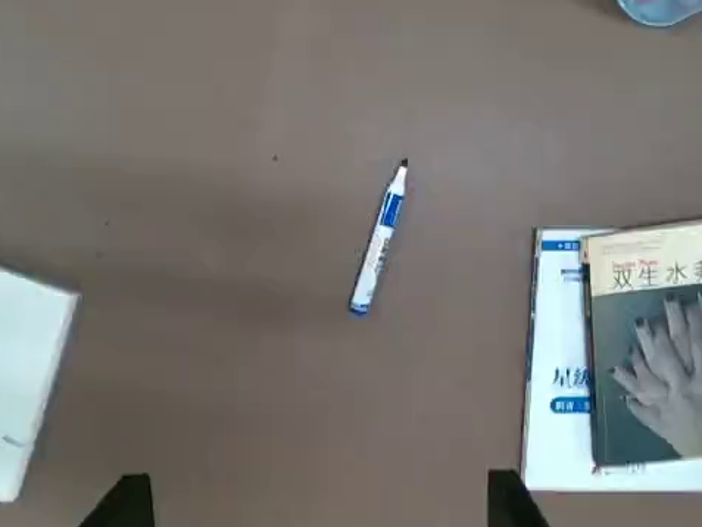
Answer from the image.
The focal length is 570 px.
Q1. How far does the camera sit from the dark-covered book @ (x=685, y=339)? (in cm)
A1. Maybe 47.8 cm.

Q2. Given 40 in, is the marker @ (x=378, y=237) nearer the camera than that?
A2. Yep.

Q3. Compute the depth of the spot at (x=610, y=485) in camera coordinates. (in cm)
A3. It's about 51.6 cm away.

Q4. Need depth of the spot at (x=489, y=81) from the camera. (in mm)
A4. I'd say 474 mm.

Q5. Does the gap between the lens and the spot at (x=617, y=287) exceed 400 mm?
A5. Yep.

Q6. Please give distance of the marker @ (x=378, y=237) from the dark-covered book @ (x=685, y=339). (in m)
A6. approx 0.275 m

